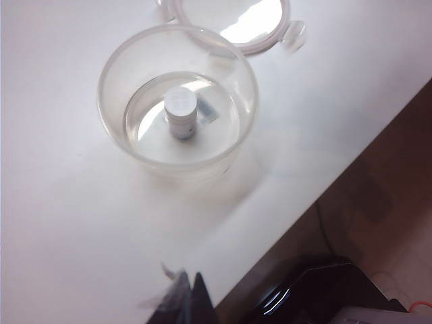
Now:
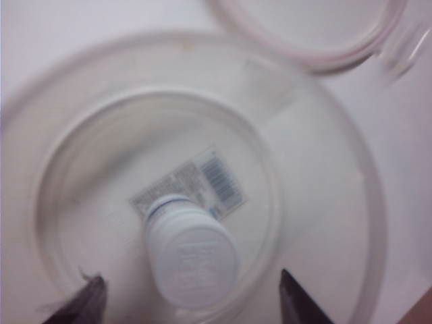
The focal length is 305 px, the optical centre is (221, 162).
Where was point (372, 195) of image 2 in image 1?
[295, 108]
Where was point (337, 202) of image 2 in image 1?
[273, 113]
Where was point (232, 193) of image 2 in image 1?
[211, 112]
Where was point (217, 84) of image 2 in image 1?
[197, 67]
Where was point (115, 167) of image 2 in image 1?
[154, 105]
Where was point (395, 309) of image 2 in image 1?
[330, 172]
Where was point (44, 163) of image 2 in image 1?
[126, 106]
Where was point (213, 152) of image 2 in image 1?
[199, 95]
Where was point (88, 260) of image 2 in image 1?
[146, 145]
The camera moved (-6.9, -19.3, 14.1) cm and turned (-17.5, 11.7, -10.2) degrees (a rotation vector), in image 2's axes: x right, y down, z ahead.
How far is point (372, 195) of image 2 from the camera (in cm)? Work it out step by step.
Same point in image 1: (295, 108)
Lens distortion: small
Corrected for the turn = (295, 108) rotated by (17.5, -11.7, 10.2) degrees = (253, 17)
Disparity in y = 17 - 195 = -178 px
Pixels from centre = 17 - 162 = -145 px
Depth = (focal length * move down - pixels from centre * move ahead) / disparity = (305 * (-19.3) - (-145) * 14.1) / (-178) = (-5886.5 - (-2044.5)) / (-178) = -3842 / (-178) = 21.6 cm
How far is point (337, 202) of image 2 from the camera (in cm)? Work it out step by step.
Same point in image 1: (273, 113)
Lens distortion: small
Corrected for the turn = (273, 113) rotated by (17.5, -11.7, 10.2) degrees = (229, 17)
Disparity in y = 17 - 202 = -185 px
Pixels from centre = 17 - 162 = -145 px
Depth = (focal length * move down - pixels from centre * move ahead) / disparity = (305 * (-19.3) - (-145) * 14.1) / (-185) = (-5886.5 - (-2044.5)) / (-185) = -3842 / (-185) = 20.8 cm
